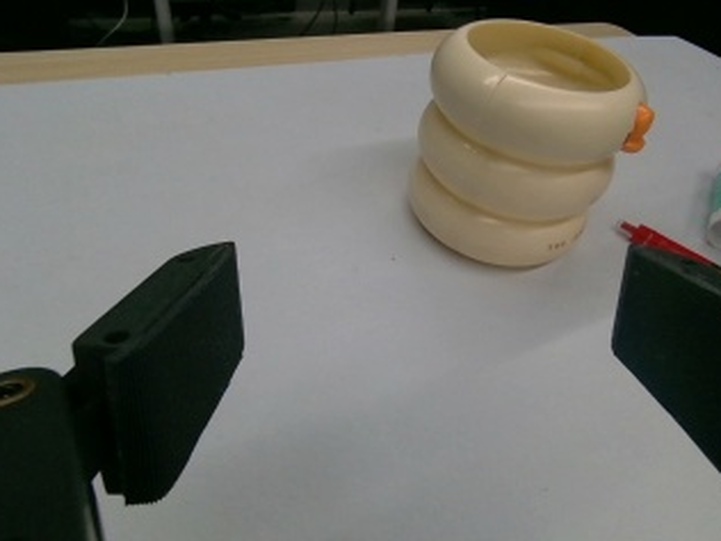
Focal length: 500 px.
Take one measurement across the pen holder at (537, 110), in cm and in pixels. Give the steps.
True size ≈ 12.9 cm
Opposite edges: (507, 266), (554, 29)
Size in pixels = √((554 − 507)² + (266 − 29)²) = 242 px
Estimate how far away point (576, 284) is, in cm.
26.7
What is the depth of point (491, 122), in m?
0.211
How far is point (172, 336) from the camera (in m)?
0.075
